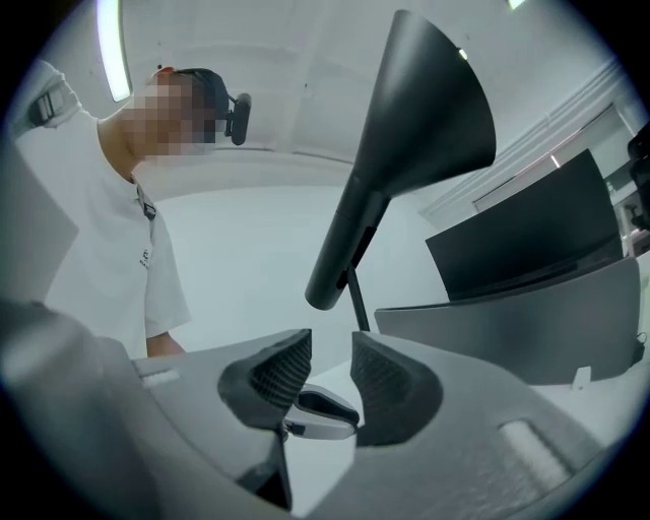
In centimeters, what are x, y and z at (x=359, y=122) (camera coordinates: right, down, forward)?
(53.8, -223.4, 202.7)

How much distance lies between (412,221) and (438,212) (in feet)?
3.445

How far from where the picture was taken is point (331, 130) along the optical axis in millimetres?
2091

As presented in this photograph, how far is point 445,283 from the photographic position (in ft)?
1.614

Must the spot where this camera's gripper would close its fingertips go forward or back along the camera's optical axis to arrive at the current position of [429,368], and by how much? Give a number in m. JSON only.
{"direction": "back", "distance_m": 0.054}

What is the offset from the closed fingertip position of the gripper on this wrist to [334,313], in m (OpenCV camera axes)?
(0.080, 0.451, 1.222)

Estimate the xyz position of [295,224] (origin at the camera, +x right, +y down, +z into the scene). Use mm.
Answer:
(-329, -339, 1567)

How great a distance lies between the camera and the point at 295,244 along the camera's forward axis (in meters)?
1.479

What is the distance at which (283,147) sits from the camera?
6.777 ft

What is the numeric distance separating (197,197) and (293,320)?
1551mm

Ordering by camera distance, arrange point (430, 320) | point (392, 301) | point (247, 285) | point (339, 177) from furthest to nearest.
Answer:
point (339, 177) → point (392, 301) → point (247, 285) → point (430, 320)

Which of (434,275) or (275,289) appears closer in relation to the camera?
(275,289)

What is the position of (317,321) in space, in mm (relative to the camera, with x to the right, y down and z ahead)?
(-78, 549, 1252)

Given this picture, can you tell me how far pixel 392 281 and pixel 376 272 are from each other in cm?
27.4

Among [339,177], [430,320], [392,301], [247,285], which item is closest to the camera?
[430,320]

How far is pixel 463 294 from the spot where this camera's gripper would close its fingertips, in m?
0.602

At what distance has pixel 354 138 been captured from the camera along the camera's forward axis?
7.642 feet

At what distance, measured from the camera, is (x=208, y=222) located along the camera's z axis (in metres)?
1.203

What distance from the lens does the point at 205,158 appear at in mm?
1638

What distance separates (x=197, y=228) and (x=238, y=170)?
40.86 inches

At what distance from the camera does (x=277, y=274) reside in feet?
4.218

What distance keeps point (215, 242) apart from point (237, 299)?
1.768 ft

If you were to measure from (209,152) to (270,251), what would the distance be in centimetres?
197.9

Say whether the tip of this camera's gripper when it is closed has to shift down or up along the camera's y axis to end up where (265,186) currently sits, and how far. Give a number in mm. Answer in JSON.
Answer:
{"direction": "up", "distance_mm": 905}

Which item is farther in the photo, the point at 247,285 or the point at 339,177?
the point at 339,177

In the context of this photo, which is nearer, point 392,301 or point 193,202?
point 193,202

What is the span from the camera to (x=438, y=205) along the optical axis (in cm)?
271.0
